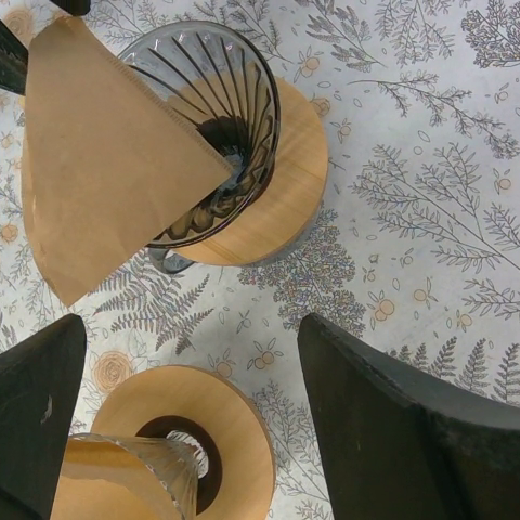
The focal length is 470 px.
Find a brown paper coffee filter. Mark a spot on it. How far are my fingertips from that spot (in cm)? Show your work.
Where the fingertips would meet: pixel (191, 323), depth ≈ 14.9 cm
Brown paper coffee filter: pixel (120, 168), depth ≈ 21.1 cm
Forward = object depth - fingertip depth = 21.1 - 14.9 = 6.2 cm
Right of the fingertips ≈ -3.2 cm
Down from the fingertips ≈ -6.2 cm
Distance = √(forward² + right² + down²) = √(6.2² + (-3.2)² + (-6.2)²) = 9.3 cm
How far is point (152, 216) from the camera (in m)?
0.218
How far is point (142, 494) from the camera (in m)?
0.194
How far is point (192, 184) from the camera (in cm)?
22.5
